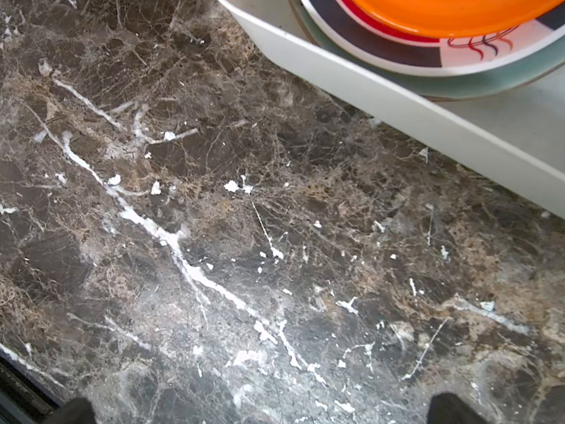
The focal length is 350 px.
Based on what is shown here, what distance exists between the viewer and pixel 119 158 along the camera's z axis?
0.273 meters

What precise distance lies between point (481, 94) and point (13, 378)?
0.418 m

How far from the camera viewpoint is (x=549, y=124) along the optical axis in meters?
0.205

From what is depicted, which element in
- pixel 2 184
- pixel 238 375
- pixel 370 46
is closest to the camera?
pixel 370 46

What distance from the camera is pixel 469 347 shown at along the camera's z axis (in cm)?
21.3

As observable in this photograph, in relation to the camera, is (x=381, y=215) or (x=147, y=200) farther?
(x=147, y=200)

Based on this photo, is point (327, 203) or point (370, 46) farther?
point (327, 203)

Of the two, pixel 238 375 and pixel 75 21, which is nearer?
pixel 238 375

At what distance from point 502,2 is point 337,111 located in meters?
0.098

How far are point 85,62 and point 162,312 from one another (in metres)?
0.204

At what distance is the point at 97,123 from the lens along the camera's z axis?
0.913 ft

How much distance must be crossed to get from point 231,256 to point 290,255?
1.71 inches

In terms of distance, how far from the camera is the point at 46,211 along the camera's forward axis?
28.8 cm

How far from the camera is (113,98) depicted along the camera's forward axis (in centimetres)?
27.5

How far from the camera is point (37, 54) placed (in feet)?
0.966

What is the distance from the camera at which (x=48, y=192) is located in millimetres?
288

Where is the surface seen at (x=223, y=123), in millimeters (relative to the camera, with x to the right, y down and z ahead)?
(-44, -60, 253)

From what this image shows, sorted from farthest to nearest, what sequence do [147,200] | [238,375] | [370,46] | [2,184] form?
[2,184]
[147,200]
[238,375]
[370,46]

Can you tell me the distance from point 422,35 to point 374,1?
0.031 metres

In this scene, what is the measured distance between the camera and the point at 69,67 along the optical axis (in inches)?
11.26

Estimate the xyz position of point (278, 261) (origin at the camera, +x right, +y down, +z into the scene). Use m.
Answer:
(-0.003, 0.032, 0.241)

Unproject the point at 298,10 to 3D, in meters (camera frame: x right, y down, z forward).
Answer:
(0.009, -0.114, 0.211)

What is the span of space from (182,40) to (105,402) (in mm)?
275
